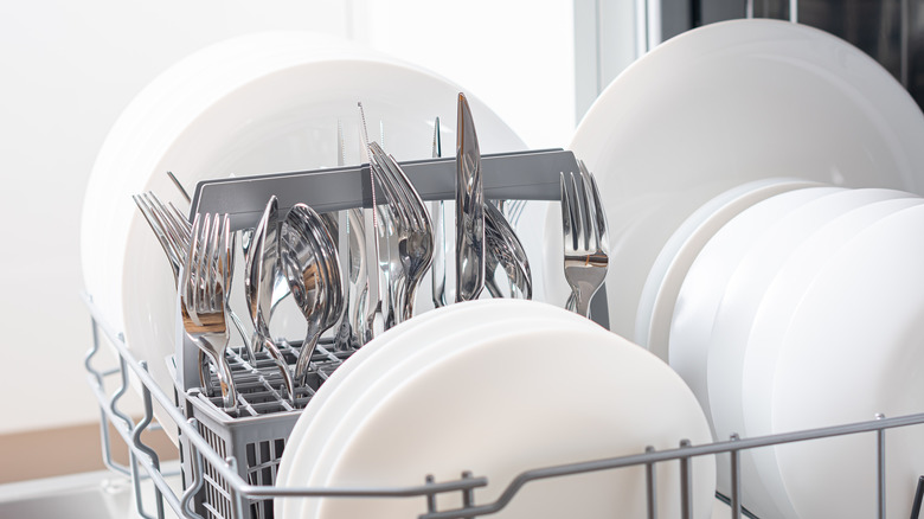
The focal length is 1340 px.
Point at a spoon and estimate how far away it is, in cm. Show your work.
Position in the image: (265, 283)
Endpoints: (270, 198), (292, 399)
Size in pixels = sqrt((292 - 270)^2 + (399 - 198)^2) = 202 px
Actual size ≈ 10.5 cm
Distance from the camera = focal length * actual size / size in pixels = 1340 * 10.5 / 202 = 69.7 cm
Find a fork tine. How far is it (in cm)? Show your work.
Position in the image: (188, 273)
Endpoints: (193, 321), (197, 213)
Size in pixels = sqrt((197 - 193)^2 + (321 - 213)^2) = 108 px
Actual size ≈ 5.4 cm
Distance from the camera = focal length * actual size / size in pixels = 1340 * 5.4 / 108 = 67.0 cm
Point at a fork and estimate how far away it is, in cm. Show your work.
Position in the image: (210, 296)
Endpoints: (203, 218), (229, 412)
Size in pixels = sqrt((229 - 203)^2 + (412 - 218)^2) = 196 px
Actual size ≈ 9.7 cm
Distance from the camera = focal length * actual size / size in pixels = 1340 * 9.7 / 196 = 66.3 cm
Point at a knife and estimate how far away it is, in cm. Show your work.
Position in the image: (371, 255)
Endpoints: (361, 103), (373, 338)
Size in pixels = sqrt((373 - 361)^2 + (338 - 103)^2) = 235 px
Actual size ≈ 13.2 cm
Distance from the camera = focal length * actual size / size in pixels = 1340 * 13.2 / 235 = 75.3 cm
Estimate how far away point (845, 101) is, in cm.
90.7
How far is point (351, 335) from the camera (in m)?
0.74
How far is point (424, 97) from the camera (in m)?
0.91
